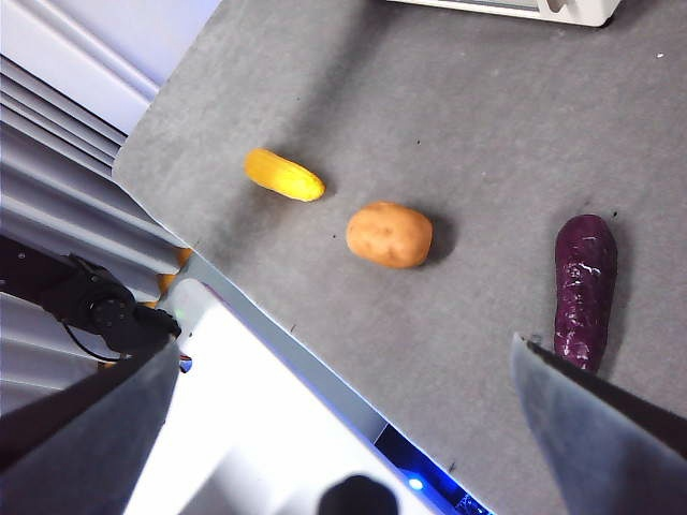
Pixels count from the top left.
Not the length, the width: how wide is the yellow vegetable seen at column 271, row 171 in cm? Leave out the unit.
3.9

